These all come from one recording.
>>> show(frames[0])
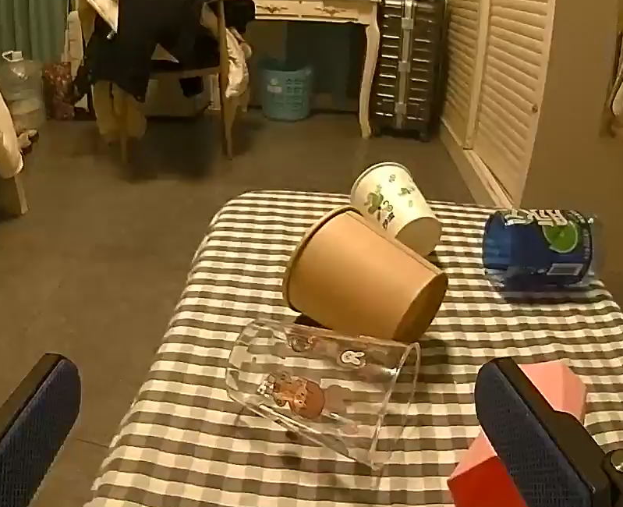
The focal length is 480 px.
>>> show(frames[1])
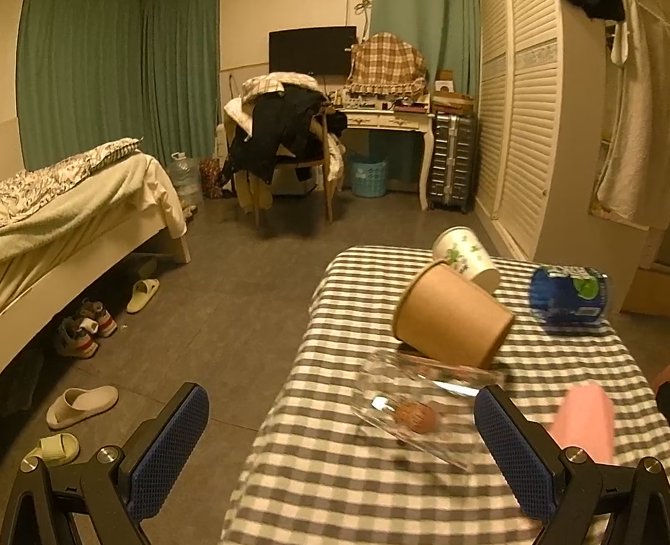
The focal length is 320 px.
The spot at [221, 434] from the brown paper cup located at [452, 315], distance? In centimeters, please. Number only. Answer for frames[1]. 76
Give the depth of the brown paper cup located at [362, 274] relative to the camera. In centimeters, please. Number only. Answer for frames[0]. 31
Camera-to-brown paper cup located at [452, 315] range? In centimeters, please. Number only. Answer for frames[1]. 25
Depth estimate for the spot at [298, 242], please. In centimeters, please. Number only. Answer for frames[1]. 182
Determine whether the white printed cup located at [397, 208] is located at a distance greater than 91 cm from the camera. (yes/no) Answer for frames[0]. No.
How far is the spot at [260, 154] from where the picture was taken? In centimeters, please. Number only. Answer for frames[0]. 212
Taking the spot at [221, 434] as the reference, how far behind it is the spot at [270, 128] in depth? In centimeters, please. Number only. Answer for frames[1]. 69
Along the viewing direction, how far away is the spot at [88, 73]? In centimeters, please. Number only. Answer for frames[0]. 173
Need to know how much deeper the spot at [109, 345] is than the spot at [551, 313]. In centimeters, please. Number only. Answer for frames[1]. 71
